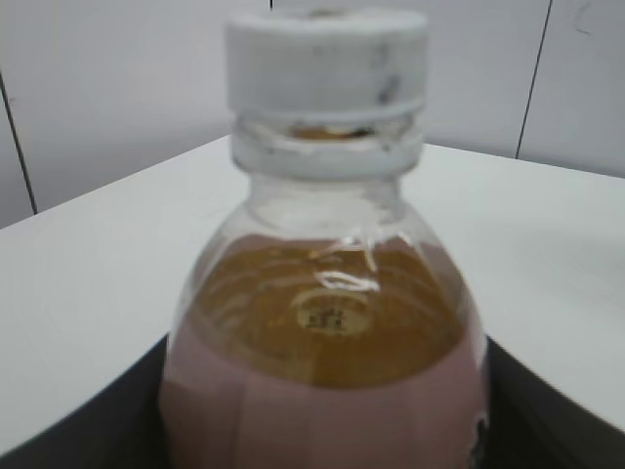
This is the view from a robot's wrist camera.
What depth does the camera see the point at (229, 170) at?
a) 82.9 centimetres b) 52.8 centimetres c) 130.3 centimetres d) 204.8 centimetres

b) 52.8 centimetres

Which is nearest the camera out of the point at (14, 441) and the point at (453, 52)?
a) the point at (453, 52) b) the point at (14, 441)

b) the point at (14, 441)

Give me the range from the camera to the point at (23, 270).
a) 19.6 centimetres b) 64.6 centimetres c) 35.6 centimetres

c) 35.6 centimetres

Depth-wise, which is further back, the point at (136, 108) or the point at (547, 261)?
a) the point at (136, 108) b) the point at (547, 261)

a) the point at (136, 108)

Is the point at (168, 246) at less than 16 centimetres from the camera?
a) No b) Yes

a) No

